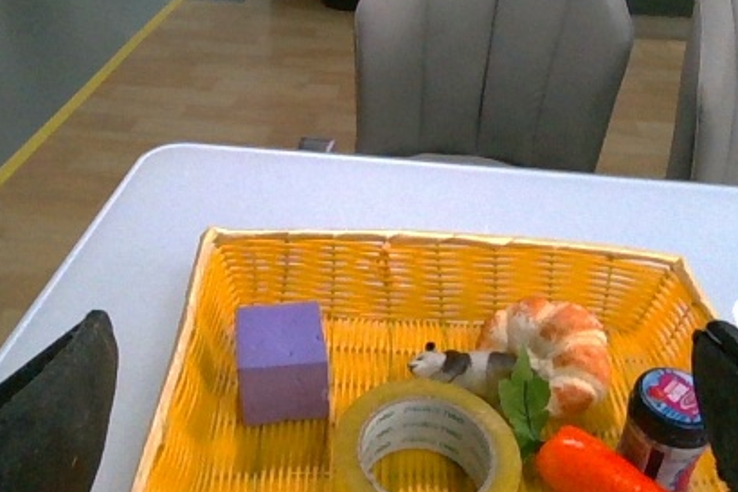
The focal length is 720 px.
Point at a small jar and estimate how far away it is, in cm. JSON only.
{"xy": [663, 424], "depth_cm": 40.8}
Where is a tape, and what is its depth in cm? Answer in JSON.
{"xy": [427, 480], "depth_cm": 46.1}
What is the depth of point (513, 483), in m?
0.40
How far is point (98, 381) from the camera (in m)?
0.09
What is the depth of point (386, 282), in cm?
57.7
